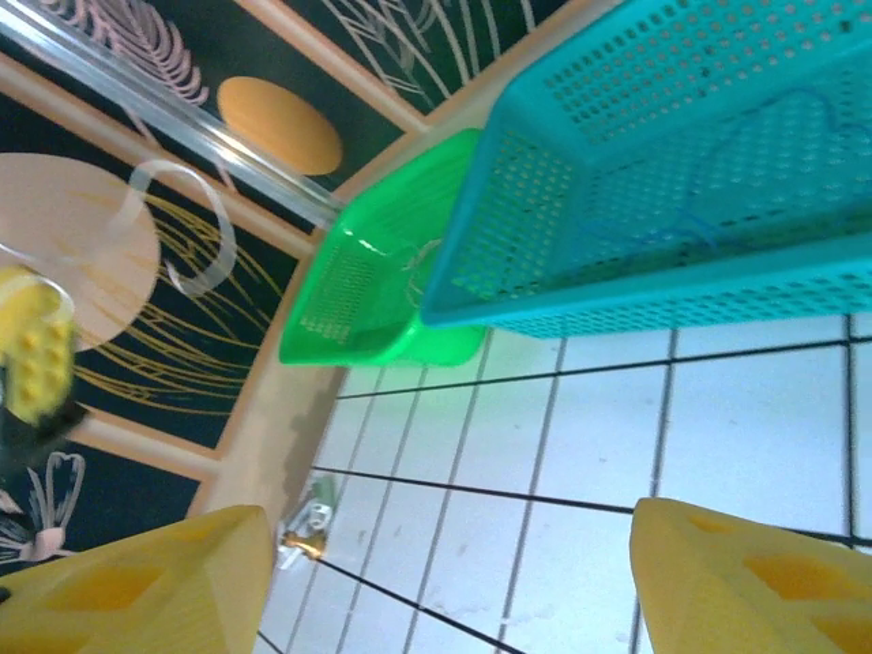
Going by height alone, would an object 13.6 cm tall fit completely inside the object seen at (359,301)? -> no
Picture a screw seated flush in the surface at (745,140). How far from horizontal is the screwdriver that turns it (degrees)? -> 88°
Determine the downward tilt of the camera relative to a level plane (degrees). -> 28°
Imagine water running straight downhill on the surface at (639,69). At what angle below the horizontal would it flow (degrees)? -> 80°
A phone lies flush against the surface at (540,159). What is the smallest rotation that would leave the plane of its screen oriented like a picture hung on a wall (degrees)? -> 11°
